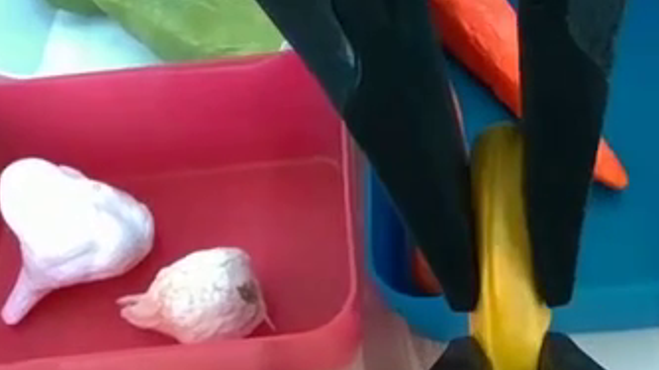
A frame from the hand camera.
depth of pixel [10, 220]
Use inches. ~11.1 inches
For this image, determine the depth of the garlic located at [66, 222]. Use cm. ~27.7 centimetres
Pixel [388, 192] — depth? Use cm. ~9.5 centimetres
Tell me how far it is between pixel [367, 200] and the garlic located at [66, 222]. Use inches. ~4.8 inches
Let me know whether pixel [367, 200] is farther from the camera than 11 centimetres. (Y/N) Y
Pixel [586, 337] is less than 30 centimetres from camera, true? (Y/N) Y
